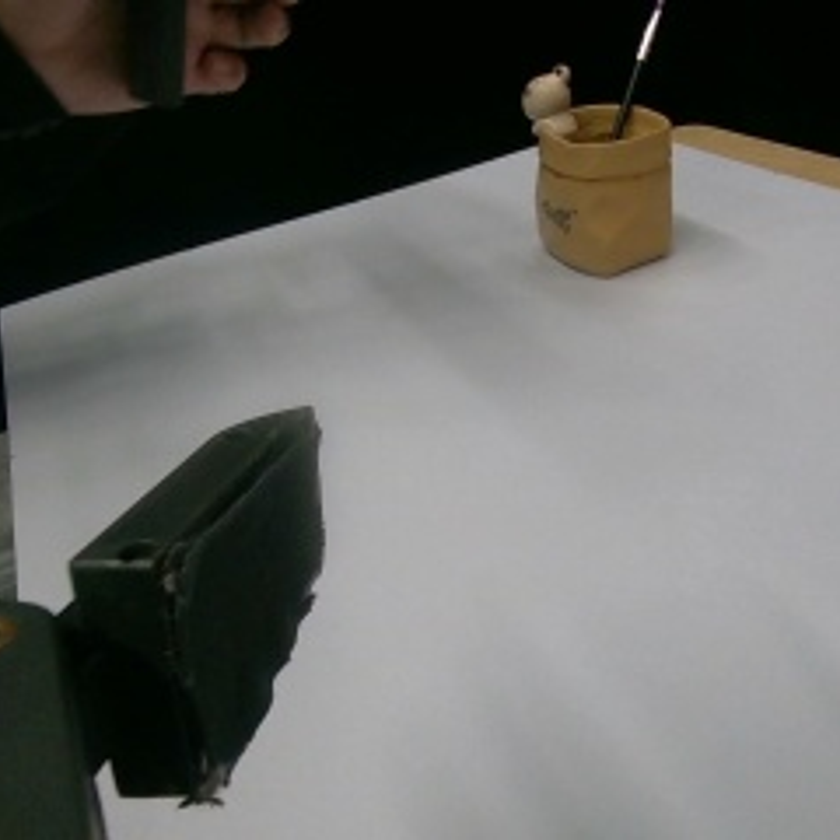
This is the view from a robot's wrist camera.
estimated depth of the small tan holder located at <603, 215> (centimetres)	41.1
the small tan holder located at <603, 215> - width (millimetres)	74
